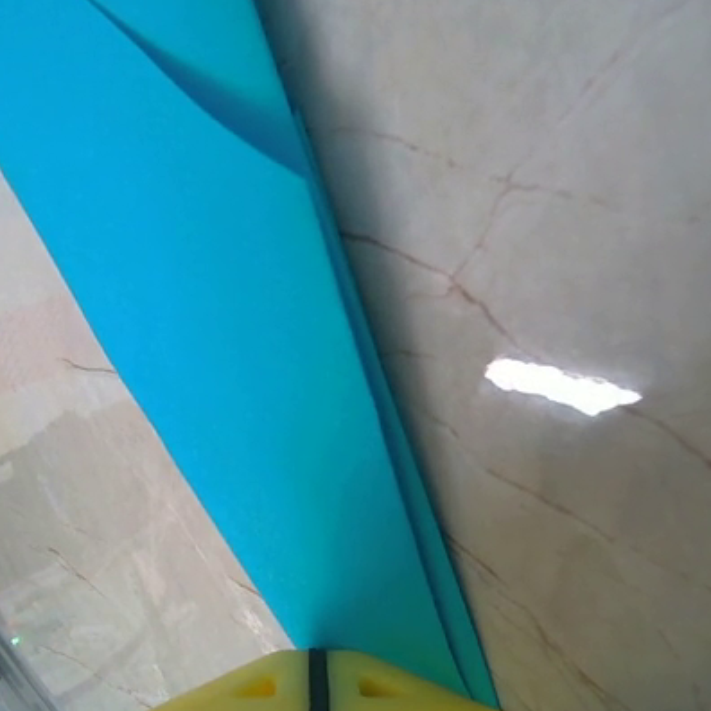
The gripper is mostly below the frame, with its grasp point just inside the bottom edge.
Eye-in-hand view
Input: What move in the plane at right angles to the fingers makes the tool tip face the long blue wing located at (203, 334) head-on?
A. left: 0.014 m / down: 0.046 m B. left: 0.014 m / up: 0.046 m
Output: B. left: 0.014 m / up: 0.046 m
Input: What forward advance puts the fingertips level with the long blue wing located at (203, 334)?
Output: 0.009 m
